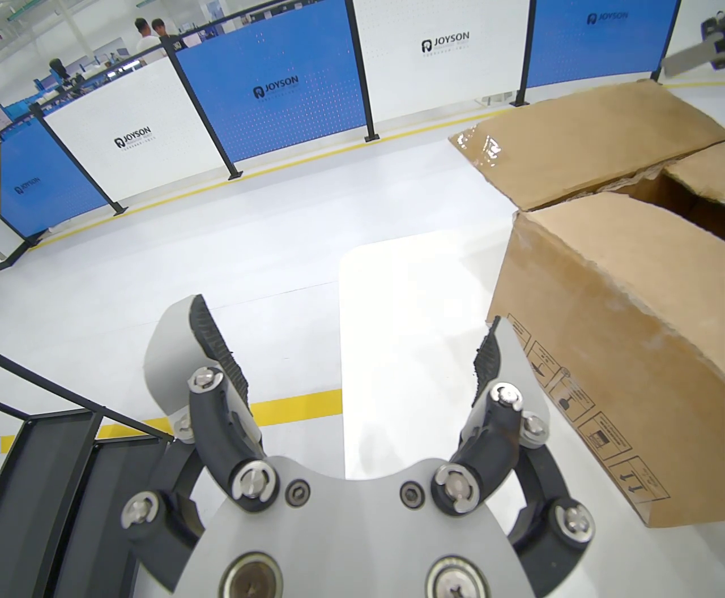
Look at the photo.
Out of pixel (x=89, y=278) and pixel (x=290, y=244), which one is the farther away? Reply in plain English. Pixel (x=89, y=278), I'd say.
Would pixel (x=80, y=233) be farther from the viewpoint than pixel (x=184, y=64)? yes
Figure out whether pixel (x=545, y=217) or pixel (x=405, y=151) is nearer the camera. Reply in plain English. Pixel (x=545, y=217), it seems.
So how far away from us is pixel (x=431, y=161) in this picture? Reply in plain English. Close to 2.14 metres.
If I drew a straight line from pixel (x=405, y=151) to pixel (x=184, y=64), how long would it be? Reply in plain English. About 1.97 metres, straight-line.
